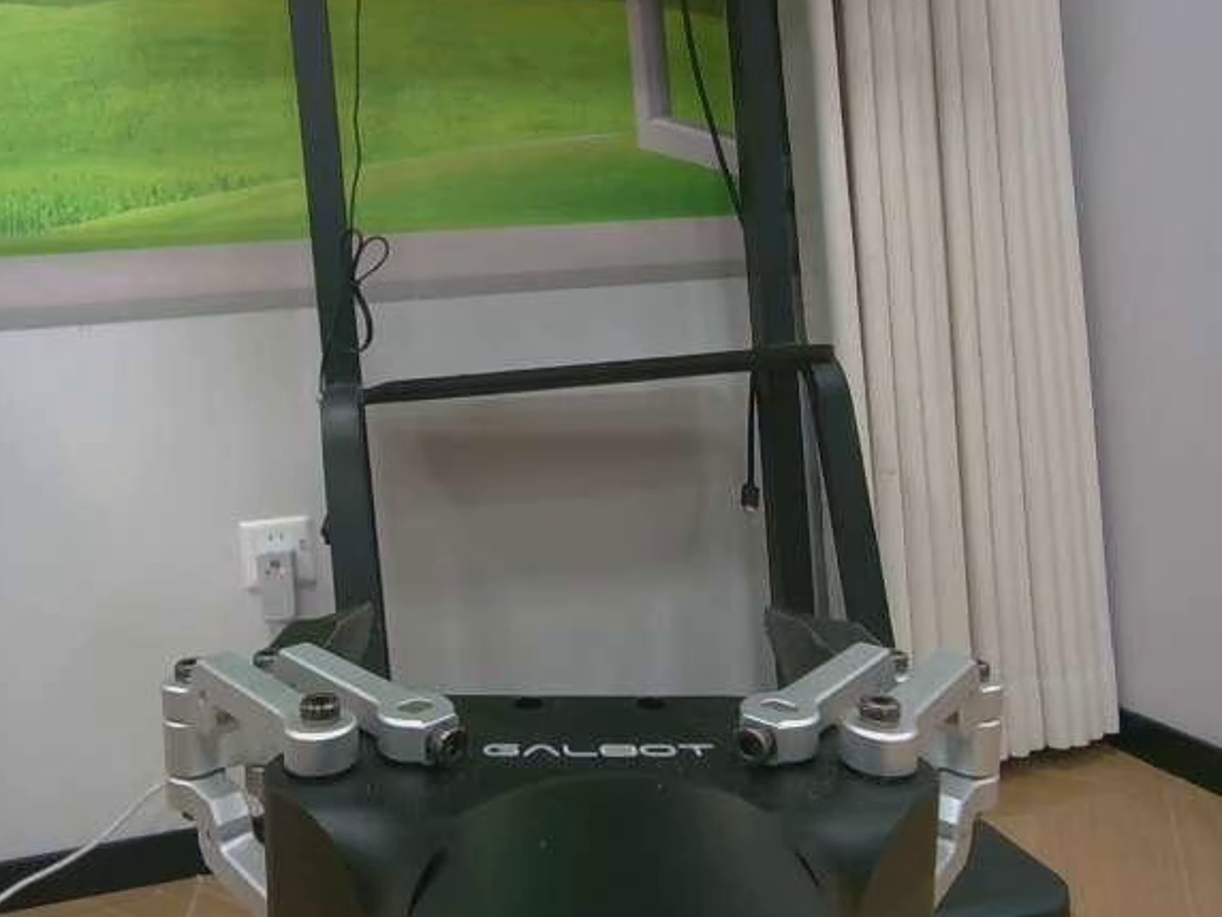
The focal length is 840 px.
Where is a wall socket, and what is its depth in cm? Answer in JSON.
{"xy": [274, 533], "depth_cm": 102.4}
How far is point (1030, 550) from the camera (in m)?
1.077
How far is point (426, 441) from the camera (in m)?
1.068
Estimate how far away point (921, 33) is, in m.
1.020
